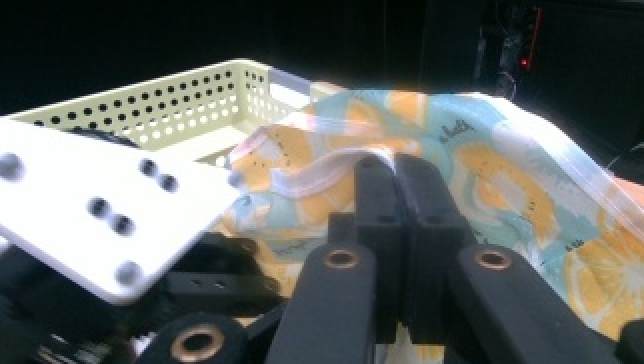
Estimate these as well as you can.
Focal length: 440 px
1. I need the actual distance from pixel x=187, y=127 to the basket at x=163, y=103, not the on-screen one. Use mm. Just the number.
42
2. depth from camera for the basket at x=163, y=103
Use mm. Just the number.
514
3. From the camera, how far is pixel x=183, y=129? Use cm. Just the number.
54.0
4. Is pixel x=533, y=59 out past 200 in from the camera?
no
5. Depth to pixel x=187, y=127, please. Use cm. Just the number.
54.3
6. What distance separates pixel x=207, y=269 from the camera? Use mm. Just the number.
188
